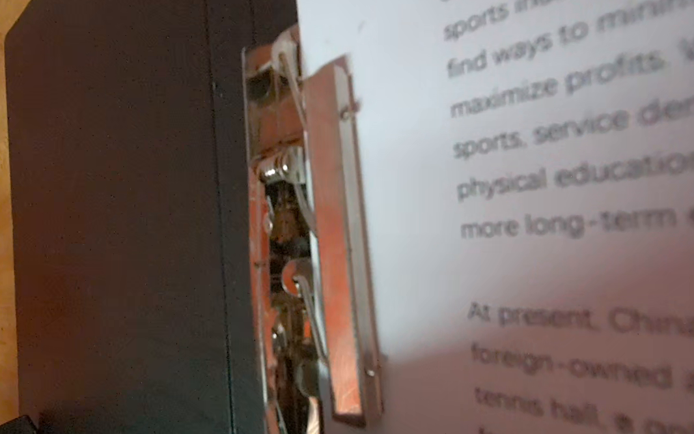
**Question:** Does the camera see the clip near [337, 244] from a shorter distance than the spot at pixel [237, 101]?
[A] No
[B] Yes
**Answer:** B

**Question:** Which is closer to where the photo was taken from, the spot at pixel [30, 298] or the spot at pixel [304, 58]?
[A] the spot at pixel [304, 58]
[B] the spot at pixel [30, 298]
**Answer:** A

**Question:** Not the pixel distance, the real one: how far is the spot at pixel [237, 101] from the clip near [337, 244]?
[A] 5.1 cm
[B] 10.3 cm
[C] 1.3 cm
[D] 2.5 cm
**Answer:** A

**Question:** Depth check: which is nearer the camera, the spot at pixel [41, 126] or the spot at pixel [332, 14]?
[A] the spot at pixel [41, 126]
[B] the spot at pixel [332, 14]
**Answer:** B

